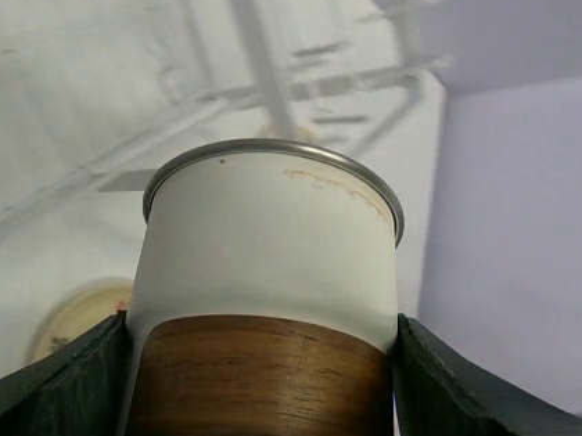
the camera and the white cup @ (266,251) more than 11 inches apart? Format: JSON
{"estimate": false}

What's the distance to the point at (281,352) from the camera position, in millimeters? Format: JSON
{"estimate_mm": 102}

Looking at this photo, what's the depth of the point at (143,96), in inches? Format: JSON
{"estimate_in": 19.2}

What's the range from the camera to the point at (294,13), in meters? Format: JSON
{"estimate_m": 0.667}

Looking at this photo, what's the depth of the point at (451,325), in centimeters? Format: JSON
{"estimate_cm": 94.1}

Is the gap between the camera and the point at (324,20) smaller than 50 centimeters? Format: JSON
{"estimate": false}

